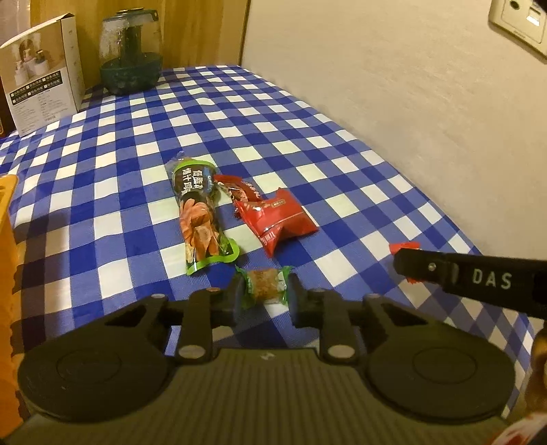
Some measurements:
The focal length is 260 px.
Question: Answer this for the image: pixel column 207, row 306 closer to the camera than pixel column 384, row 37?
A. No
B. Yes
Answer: B.

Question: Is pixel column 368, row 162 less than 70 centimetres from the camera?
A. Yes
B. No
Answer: A.

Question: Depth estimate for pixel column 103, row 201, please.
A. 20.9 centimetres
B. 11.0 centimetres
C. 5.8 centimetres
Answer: A.

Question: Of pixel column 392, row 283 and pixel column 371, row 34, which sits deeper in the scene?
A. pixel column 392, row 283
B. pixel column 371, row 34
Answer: B.

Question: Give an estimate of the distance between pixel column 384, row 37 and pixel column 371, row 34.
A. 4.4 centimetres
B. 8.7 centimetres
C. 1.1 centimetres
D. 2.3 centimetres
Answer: D.

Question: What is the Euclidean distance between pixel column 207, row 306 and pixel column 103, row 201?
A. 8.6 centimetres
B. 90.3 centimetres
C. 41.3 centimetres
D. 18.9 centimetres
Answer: D.

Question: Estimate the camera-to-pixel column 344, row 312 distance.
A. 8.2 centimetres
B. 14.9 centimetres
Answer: A.

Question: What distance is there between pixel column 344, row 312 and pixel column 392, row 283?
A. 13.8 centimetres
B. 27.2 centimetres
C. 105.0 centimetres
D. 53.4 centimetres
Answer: A.

